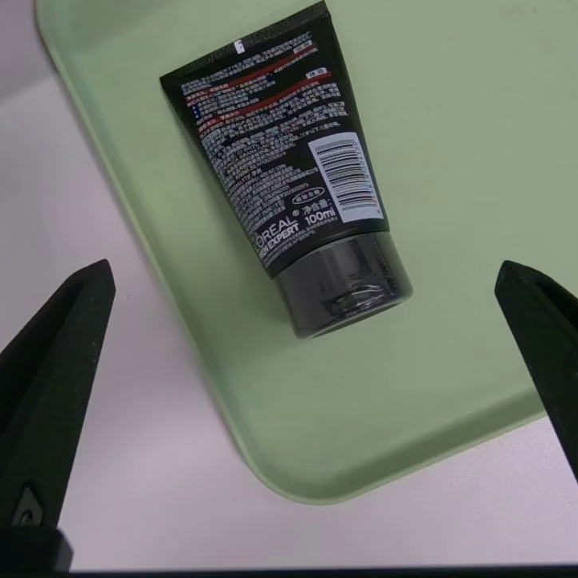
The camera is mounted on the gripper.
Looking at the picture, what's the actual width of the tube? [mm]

~56 mm

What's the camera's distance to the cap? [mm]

~182 mm

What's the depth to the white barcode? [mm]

~188 mm

